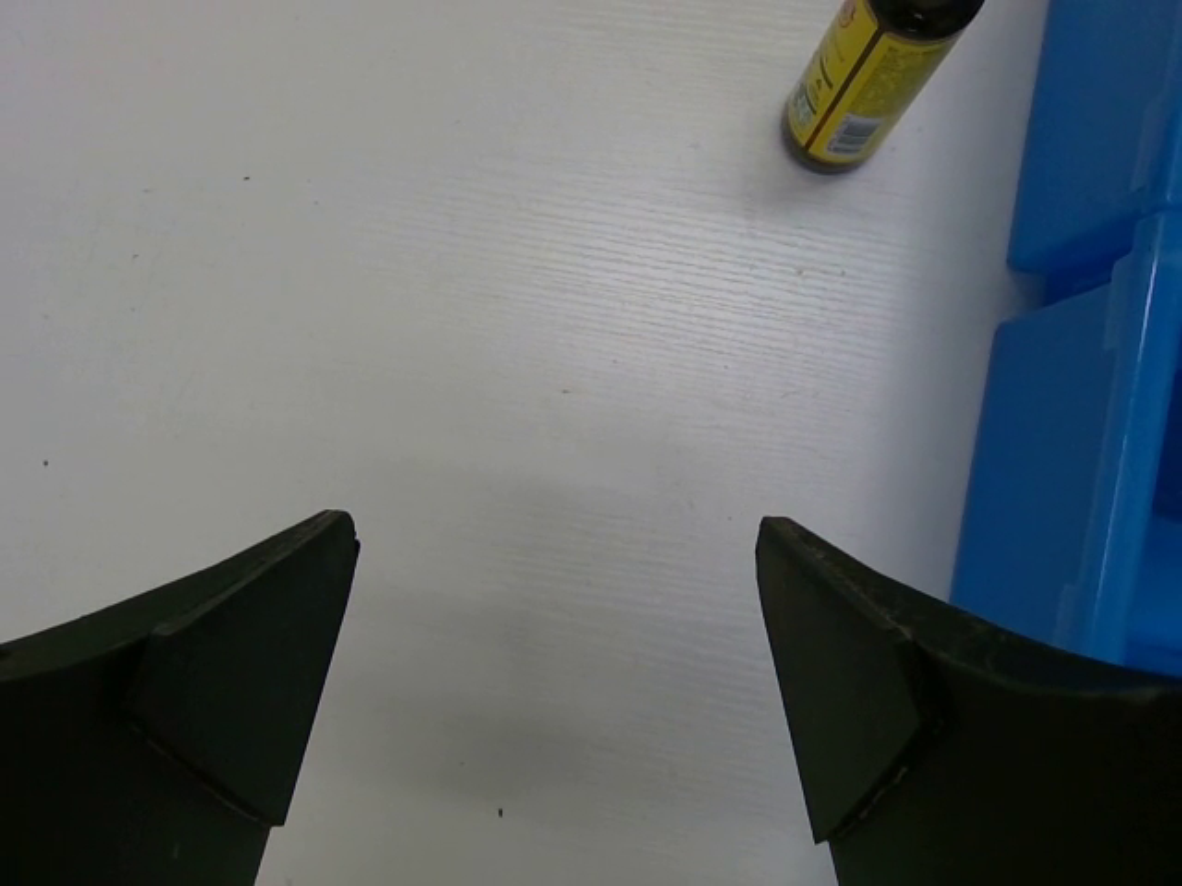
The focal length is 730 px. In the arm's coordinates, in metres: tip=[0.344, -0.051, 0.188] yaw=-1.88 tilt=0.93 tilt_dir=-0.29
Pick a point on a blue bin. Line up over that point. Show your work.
Blue bin: pixel (1068, 558)
Going straight down, the gripper lands at: (575, 503)
Gap right in the picture ~ 0.161 m
Gap up in the picture ~ -0.015 m
Picture right, in the arm's axes = (cos(yaw), sin(yaw)) = (cos(-1.88), sin(-1.88)) = (-0.304, -0.953)
Picture up, in the arm's axes = (-sin(yaw), cos(yaw)) = (0.953, -0.304)
Move = gap right * picture right + gap up * picture up = 0.161 * (-0.304, -0.953) + (-0.015) * (0.953, -0.304) = (-0.063, -0.149) m
Target = tip + move = (0.344, -0.051) + (-0.063, -0.149) = (0.281, -0.200) m
Length of the move = sqrt((-0.063)**2 + (-0.149)**2) = 0.162 m
Lined up before moving (within 0.02 m)? 0.162 >= 0.02, so no
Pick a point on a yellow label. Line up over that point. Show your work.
Yellow label: pixel (863, 74)
Going straight down, the gripper lands at: (575, 503)
Gap right in the picture ~ 0.100 m
Gap up in the picture ~ 0.147 m
Picture right, in the arm's axes = (cos(yaw), sin(yaw)) = (cos(-1.88), sin(-1.88)) = (-0.304, -0.953)
Picture up, in the arm's axes = (-sin(yaw), cos(yaw)) = (0.953, -0.304)
Move = gap right * picture right + gap up * picture up = 0.100 * (-0.304, -0.953) + 0.147 * (0.953, -0.304) = (0.110, -0.140) m
Target = tip + move = (0.344, -0.051) + (0.110, -0.140) = (0.454, -0.191) m
Length of the move = sqrt(0.110**2 + (-0.140)**2) = 0.178 m
Lined up before moving (within 0.02 m)? 0.178 >= 0.02, so no
